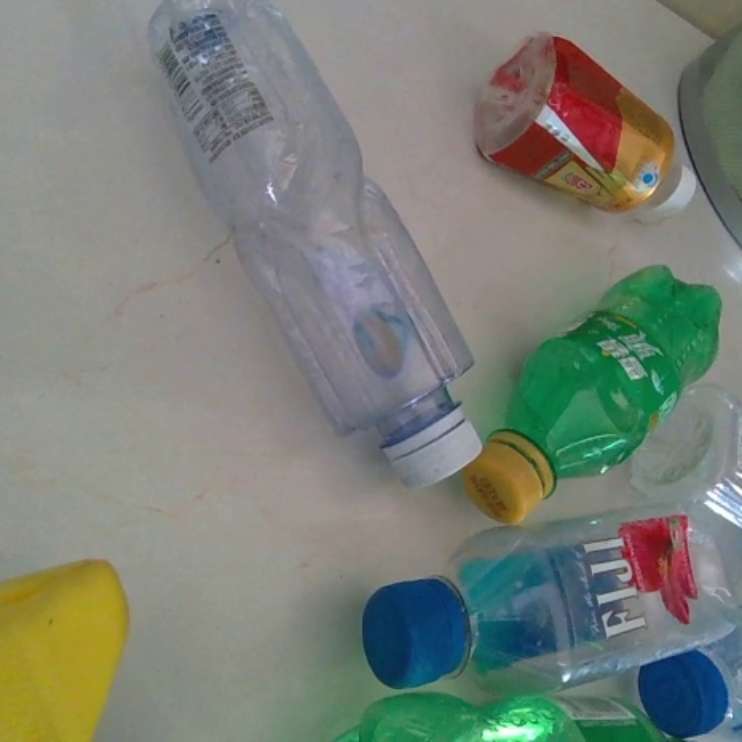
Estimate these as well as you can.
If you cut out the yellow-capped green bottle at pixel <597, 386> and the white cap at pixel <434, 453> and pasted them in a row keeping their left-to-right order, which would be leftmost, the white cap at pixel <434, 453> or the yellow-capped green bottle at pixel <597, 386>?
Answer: the white cap
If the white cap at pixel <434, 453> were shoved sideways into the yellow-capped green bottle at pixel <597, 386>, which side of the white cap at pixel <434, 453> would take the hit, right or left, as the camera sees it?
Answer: right
